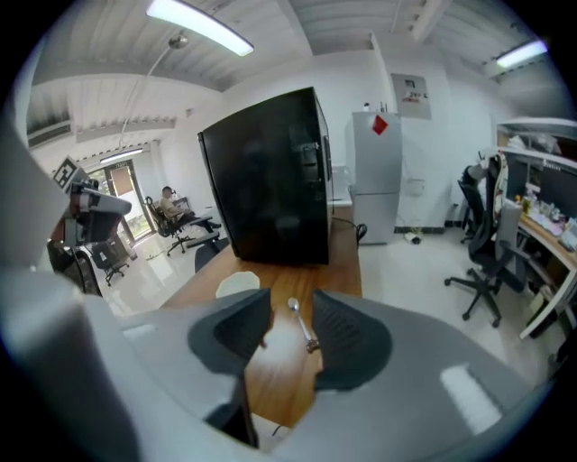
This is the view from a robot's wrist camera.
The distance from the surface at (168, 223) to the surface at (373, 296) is 308.6 centimeters.
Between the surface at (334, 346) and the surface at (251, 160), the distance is 38.3 centimeters.
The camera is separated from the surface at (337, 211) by 83.6 centimeters.
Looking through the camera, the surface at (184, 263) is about 185.3 centimeters away.
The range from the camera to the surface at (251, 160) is 32.7 centimeters.
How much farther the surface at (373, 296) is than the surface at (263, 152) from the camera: 64.2 centimeters.
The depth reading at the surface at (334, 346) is 7.4 centimeters.
